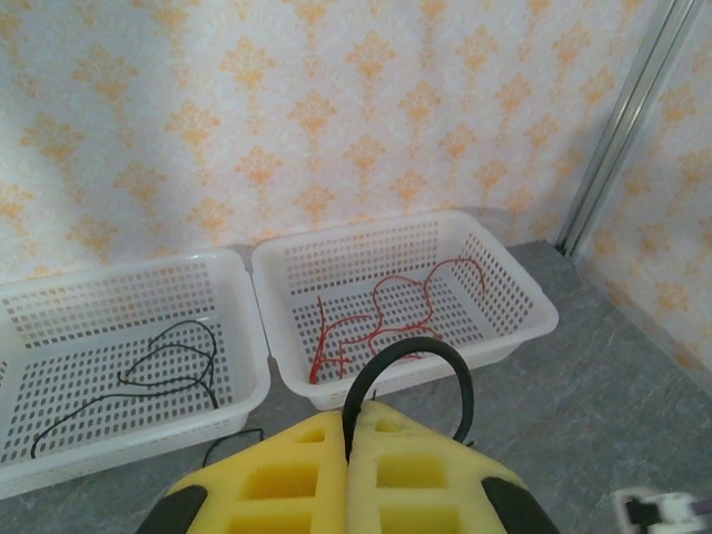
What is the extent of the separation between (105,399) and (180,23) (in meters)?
0.441

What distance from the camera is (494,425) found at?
0.539 metres

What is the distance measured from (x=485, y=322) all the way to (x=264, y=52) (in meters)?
0.462

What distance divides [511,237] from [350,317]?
14.00 inches

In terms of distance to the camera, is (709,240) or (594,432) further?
(709,240)

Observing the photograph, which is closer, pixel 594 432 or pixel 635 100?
pixel 594 432

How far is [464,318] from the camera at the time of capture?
66.1 cm

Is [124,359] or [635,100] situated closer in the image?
[124,359]

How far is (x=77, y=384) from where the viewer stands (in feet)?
1.814

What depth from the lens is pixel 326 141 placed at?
1.854 ft

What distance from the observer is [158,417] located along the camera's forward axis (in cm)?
52.6

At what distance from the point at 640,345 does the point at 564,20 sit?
0.468 m

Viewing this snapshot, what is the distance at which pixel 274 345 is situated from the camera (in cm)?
49.0

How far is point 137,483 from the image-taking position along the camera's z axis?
47.4cm

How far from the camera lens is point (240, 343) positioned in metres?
0.549

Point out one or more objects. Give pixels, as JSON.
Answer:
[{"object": "loose black cable", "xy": [167, 367]}]

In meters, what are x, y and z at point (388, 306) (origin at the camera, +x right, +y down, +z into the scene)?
(0.059, 0.059, 0.673)

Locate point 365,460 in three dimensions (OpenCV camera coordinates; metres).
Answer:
(0.002, 0.030, 0.068)
